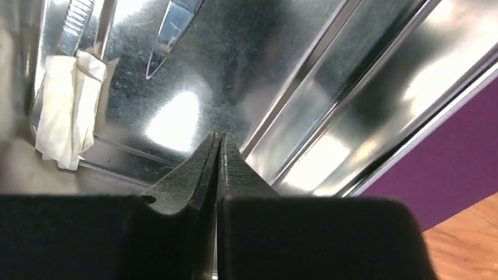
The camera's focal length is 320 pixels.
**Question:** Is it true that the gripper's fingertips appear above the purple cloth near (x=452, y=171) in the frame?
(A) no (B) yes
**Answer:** B

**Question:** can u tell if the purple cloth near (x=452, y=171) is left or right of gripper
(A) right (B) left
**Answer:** A

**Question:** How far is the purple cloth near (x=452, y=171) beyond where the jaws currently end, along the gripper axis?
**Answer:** 7 mm.

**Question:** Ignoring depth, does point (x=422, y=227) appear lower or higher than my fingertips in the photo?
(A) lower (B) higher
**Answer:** A

